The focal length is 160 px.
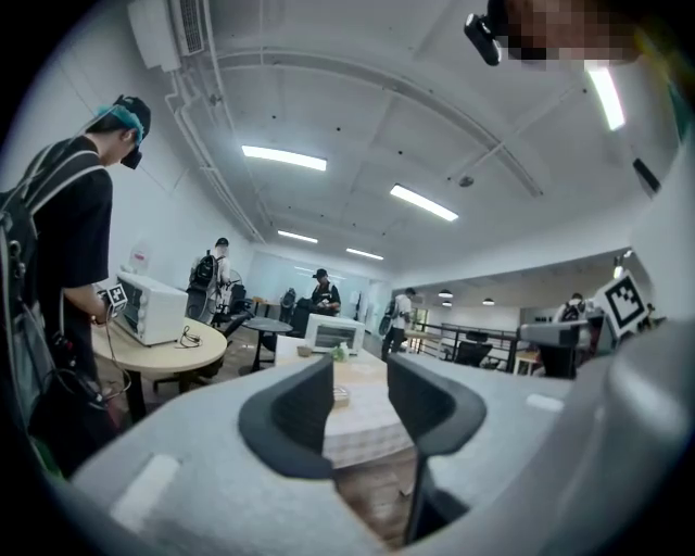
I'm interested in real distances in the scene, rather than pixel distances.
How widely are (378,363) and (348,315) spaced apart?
4.415 meters

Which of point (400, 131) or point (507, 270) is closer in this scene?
point (400, 131)

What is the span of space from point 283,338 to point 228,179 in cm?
362.9

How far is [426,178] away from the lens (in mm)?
2719

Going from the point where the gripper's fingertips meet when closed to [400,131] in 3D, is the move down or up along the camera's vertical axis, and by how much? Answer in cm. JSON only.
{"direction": "up", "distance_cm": 218.1}

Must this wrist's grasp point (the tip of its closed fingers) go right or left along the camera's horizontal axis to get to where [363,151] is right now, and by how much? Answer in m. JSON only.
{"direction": "right", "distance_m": 0.134}

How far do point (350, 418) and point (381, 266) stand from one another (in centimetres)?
587.1

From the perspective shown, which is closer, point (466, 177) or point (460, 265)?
point (466, 177)

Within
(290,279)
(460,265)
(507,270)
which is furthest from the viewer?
(290,279)

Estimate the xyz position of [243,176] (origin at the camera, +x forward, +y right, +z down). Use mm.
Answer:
(3090, -2624, -2345)

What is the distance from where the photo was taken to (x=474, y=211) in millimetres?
3113

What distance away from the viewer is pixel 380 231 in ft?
17.135

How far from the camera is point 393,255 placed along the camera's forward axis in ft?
20.780

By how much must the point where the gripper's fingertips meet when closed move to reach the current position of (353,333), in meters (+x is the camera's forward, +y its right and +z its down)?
(1.152, -0.019, 0.413)

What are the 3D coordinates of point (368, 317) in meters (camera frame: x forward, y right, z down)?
(5.837, 0.503, 1.538)

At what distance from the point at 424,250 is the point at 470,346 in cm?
367.7

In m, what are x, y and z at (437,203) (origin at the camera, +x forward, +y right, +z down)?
(2.172, 1.218, -1.068)

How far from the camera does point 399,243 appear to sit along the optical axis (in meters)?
5.858

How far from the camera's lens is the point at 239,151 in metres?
2.359

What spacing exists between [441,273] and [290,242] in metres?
4.921

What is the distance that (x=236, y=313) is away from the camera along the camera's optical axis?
1.166 m

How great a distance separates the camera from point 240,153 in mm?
2397

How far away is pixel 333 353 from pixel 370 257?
5.246 meters

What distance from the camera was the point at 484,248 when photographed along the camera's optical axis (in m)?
3.086

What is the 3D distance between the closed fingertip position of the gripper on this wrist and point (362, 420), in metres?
0.579

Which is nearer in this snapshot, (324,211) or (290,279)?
(324,211)

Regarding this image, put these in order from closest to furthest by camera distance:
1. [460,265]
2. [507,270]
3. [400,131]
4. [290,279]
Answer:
1. [400,131]
2. [507,270]
3. [460,265]
4. [290,279]
